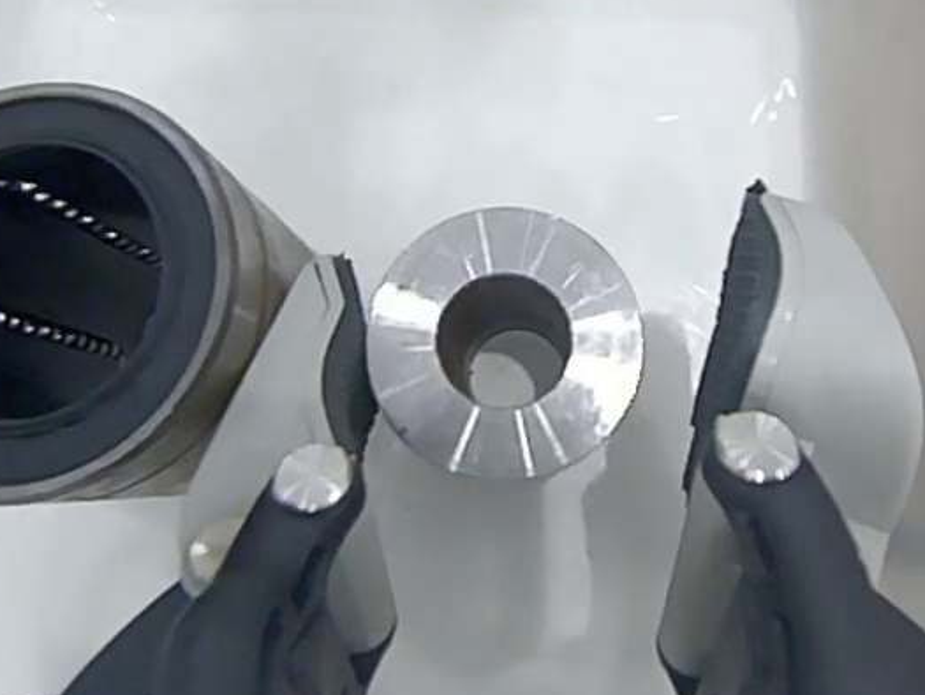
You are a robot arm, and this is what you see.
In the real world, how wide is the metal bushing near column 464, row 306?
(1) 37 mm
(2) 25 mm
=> 1
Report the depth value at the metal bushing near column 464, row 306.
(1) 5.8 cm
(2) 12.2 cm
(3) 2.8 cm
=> 2
